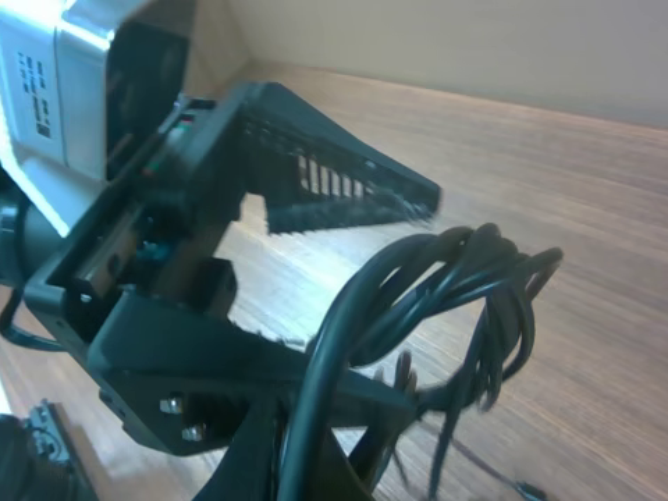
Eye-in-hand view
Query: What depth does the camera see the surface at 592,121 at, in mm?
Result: 601 mm
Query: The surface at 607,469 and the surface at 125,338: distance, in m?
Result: 0.407 m
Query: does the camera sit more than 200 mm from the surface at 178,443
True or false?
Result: false
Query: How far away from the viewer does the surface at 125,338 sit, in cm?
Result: 9.9 cm
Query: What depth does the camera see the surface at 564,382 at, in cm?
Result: 42.1 cm
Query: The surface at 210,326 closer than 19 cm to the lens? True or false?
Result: true
